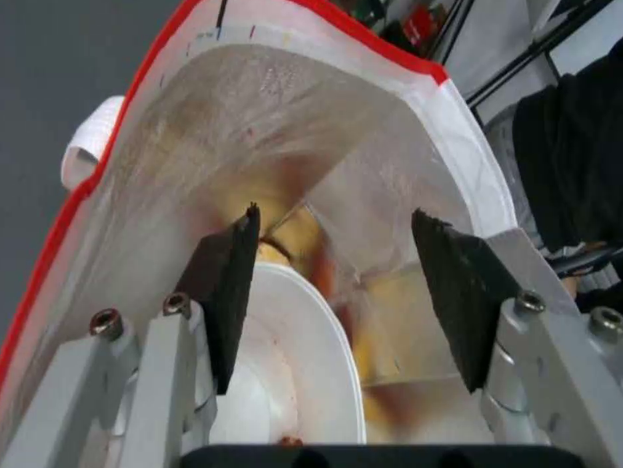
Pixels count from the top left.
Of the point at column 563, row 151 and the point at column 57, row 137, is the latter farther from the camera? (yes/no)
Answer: No
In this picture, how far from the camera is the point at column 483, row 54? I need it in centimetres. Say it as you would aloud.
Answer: Two hundred fifty-three centimetres
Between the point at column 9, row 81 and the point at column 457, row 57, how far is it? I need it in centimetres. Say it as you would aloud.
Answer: Two hundred ninety-three centimetres
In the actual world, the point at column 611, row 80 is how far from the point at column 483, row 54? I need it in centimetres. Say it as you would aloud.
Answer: Two hundred twenty centimetres
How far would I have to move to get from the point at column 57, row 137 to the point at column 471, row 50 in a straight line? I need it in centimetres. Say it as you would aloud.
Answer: Two hundred ninety centimetres
